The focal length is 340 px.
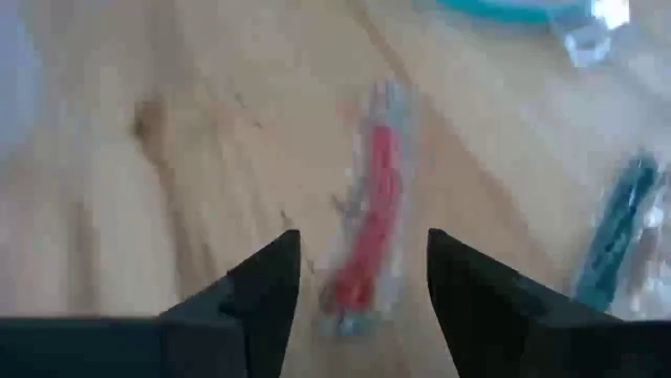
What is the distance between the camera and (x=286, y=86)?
0.16 meters

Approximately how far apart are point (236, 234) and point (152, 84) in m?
0.09

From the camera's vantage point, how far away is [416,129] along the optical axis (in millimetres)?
156

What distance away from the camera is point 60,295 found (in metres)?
0.10

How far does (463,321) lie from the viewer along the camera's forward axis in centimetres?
8.2

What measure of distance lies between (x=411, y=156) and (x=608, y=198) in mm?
85

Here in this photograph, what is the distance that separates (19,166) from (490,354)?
0.18m

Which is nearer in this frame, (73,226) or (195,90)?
(73,226)

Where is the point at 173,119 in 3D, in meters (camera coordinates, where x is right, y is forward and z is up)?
(-0.072, 0.151, 0.032)

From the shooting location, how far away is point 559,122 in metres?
0.16

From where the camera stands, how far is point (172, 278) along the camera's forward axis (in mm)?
110

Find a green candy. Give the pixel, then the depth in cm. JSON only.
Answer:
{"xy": [619, 227], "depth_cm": 13.6}

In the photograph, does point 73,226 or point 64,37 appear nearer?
point 73,226

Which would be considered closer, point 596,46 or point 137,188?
point 137,188

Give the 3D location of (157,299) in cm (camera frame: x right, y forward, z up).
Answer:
(-5.6, 10.7, -3.5)

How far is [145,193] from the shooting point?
13.2 cm

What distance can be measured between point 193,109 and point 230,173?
40 mm

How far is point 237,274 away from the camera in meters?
0.07

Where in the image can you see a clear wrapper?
(374, 189)
